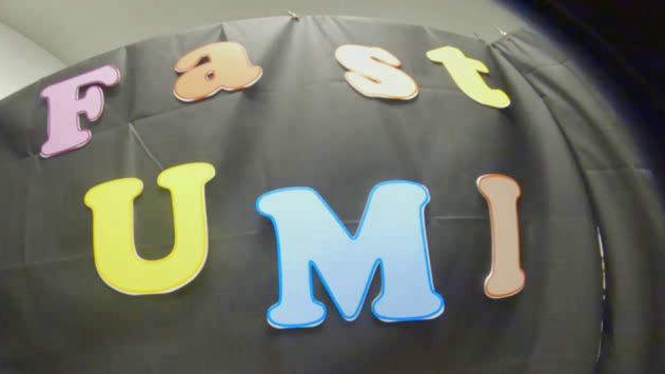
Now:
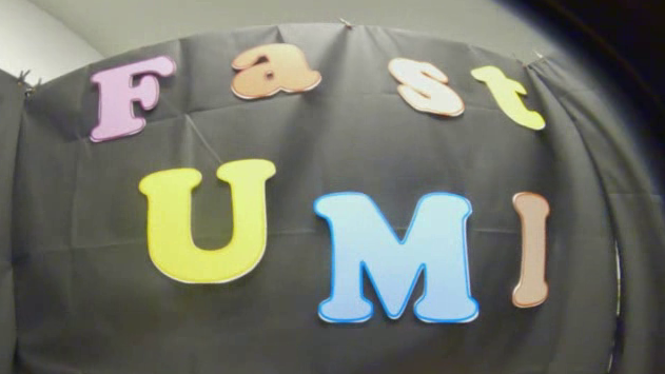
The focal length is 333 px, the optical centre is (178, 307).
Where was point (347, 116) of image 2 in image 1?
[290, 109]
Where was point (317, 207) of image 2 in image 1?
[260, 206]
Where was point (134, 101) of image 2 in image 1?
[80, 113]
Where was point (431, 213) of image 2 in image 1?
[385, 203]
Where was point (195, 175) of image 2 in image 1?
[137, 184]
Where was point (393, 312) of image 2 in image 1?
[349, 313]
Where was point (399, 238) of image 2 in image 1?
[351, 233]
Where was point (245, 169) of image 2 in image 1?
[184, 173]
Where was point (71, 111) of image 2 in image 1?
[23, 127]
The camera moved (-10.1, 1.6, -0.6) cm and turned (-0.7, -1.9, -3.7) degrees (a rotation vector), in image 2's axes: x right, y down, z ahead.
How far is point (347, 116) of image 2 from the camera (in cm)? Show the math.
Same point in image 1: (290, 109)
Lens distortion: too large to triangulate
Estimated depth ≈ 64.5 cm
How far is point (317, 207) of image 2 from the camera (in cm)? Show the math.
Same point in image 1: (260, 206)
Lens distortion: too large to triangulate
Estimated depth ≈ 69.5 cm
